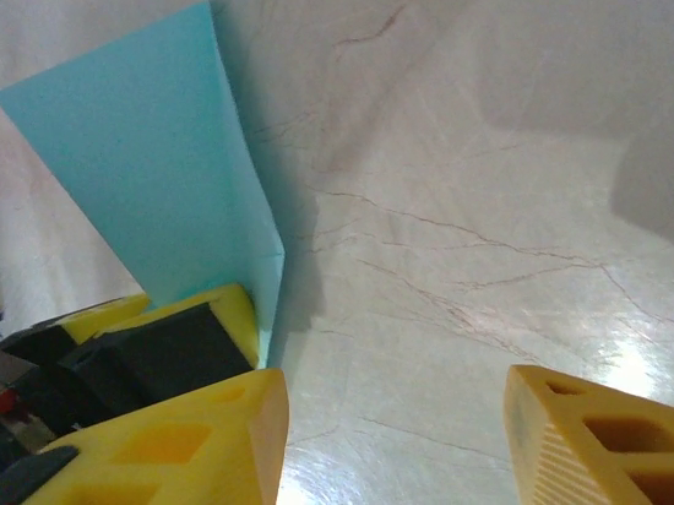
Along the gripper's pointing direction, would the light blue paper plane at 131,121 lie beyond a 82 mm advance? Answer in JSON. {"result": true}
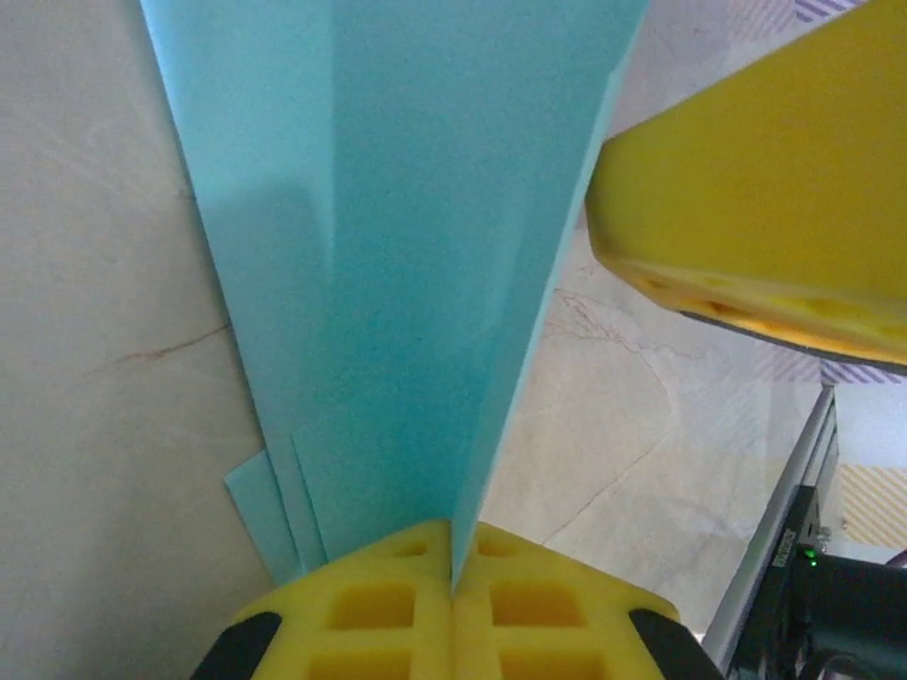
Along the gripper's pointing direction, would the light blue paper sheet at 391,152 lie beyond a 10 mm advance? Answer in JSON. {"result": true}
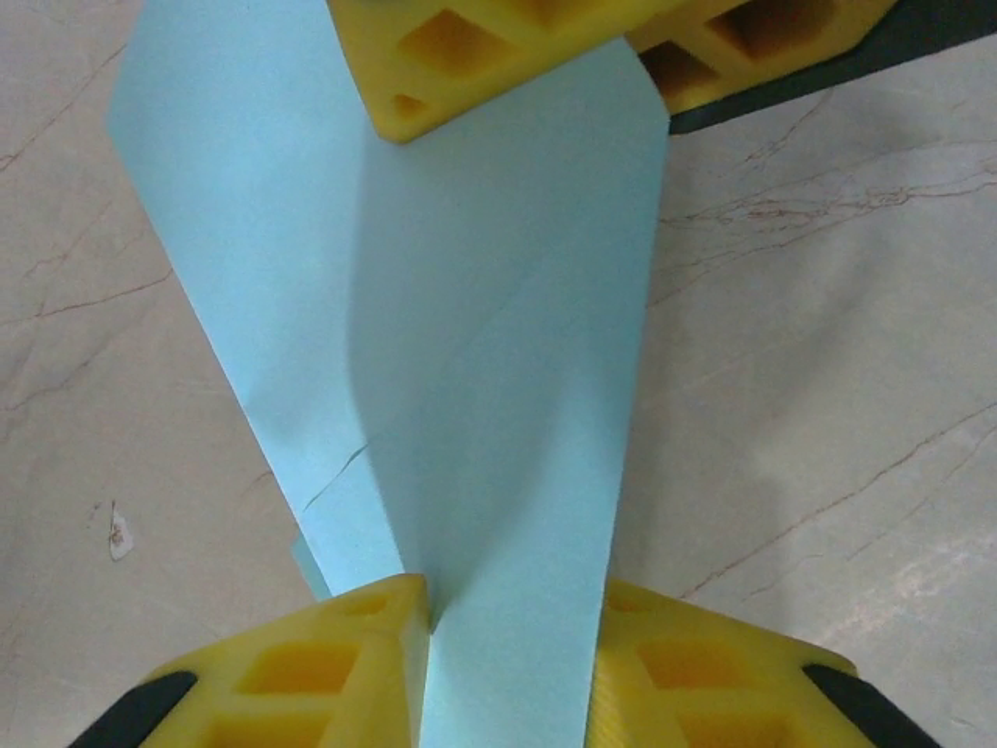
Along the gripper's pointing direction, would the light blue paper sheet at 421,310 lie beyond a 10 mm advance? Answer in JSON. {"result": true}
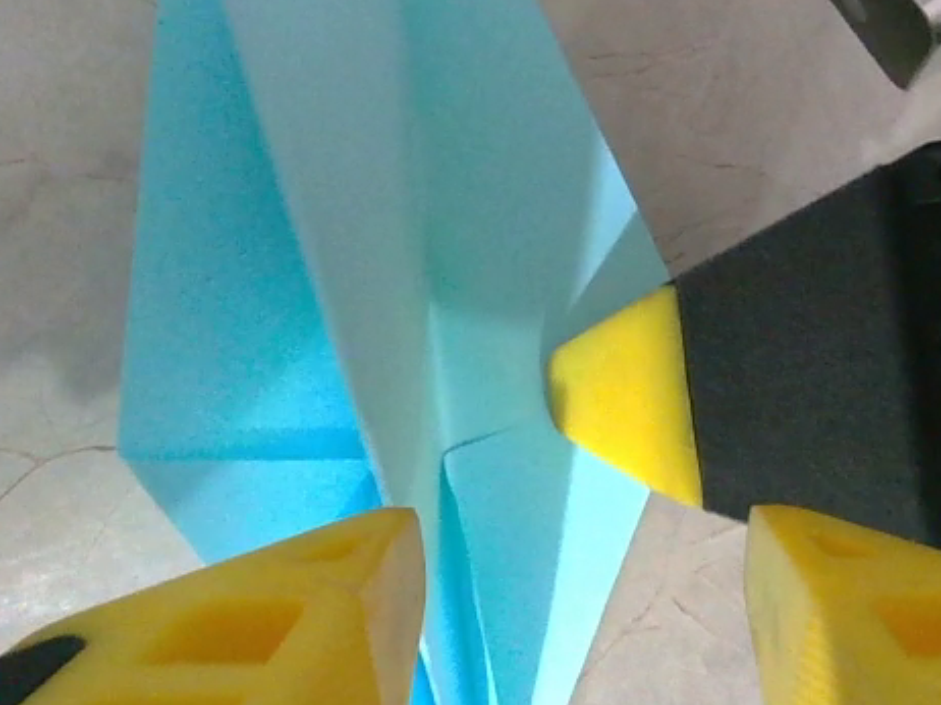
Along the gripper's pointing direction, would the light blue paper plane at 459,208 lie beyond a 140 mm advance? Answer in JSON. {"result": false}
